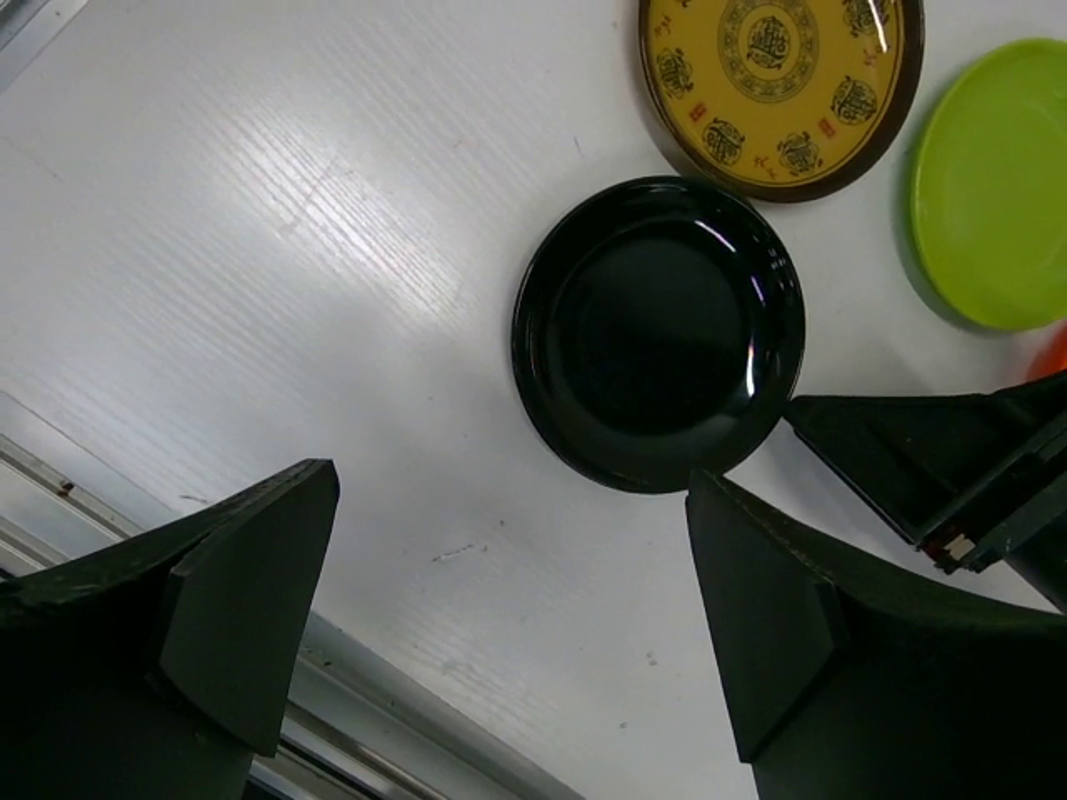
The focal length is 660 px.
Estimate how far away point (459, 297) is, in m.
0.30
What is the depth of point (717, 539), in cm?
12.4
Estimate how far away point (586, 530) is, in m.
0.33
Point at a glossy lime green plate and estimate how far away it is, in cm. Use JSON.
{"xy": [991, 167], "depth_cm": 35.3}
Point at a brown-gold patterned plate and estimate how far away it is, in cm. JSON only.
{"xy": [784, 95], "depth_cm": 31.8}
